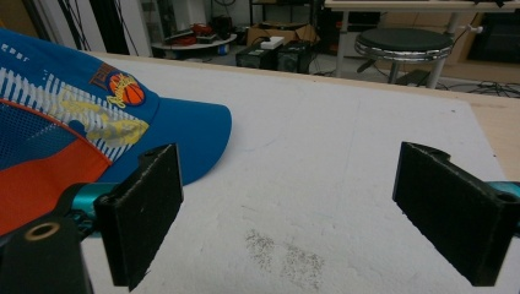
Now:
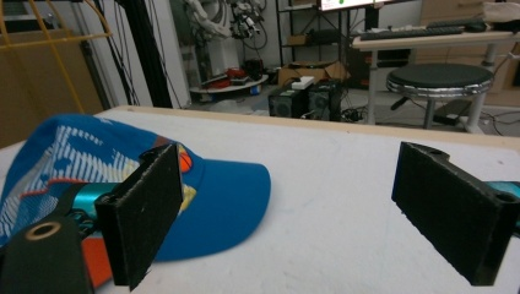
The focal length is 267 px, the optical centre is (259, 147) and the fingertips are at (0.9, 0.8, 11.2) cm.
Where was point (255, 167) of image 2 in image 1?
[216, 107]
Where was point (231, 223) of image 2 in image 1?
[187, 159]
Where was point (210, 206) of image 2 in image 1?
[164, 141]
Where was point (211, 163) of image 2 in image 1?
[168, 101]
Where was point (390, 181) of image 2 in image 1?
[352, 126]
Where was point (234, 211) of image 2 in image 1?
[191, 148]
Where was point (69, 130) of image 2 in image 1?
out of view
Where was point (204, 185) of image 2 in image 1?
[158, 120]
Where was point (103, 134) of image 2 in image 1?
[31, 50]
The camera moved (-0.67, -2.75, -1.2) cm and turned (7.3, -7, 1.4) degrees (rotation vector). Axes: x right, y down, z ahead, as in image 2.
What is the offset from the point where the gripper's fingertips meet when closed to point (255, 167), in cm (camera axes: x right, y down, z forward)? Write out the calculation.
Same point in image 1: (216, 107)
Lens distortion: small
Without the rotation = (216, 107) rotated by (-7.3, 7, -1.4) degrees = (249, 142)
Parallax in y = 142 - 167 = -25 px
Pixels from centre = 142 - 147 = -5 px
Depth = (focal length * move down - pixels from centre * move ahead) / parallax = (267 * (-2.75) - (-5) * (-1.2)) / (-25) = (-734.25 - 6) / (-25) = -740.25 / (-25) = 29.6 cm
Right of the camera = (x - centre x) * depth / focal length = (255 - 259) * 29.6 / 267 = -0.4 cm
Down from the camera = (y - centre y) * depth / focal length = (167 - 147) * 29.6 / 267 = 2.2 cm
From the fingertips = (right, down, depth) - fingertips = (-0.4, 2.2, 29.6) - (0.9, 0.8, 11.2) = (-1.3, 1.4, 18.4) cm
Between the fingers? no
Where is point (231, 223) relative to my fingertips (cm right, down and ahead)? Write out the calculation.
Same point in image 1: (187, 159)
Lens distortion: small
Without the rotation = (187, 159) rotated by (-7.3, 7, -1.4) degrees = (221, 194)
Parallax in y = 194 - 223 = -29 px
Pixels from centre = 194 - 147 = 47 px
Depth = (focal length * move down - pixels from centre * move ahead) / parallax = (267 * (-2.75) - 47 * (-1.2)) / (-29) = (-734.25 - (-56.4)) / (-29) = -677.85 / (-29) = 23.4 cm
Right of the camera = (x - centre x) * depth / focal length = (231 - 259) * 23.4 / 267 = -2.5 cm
Down from the camera = (y - centre y) * depth / focal length = (223 - 147) * 23.4 / 267 = 6.7 cm
From the fingertips = (right, down, depth) - fingertips = (-2.5, 6.7, 23.4) - (0.9, 0.8, 11.2) = (-3.4, 5.9, 12.2) cm
Between the fingers? no
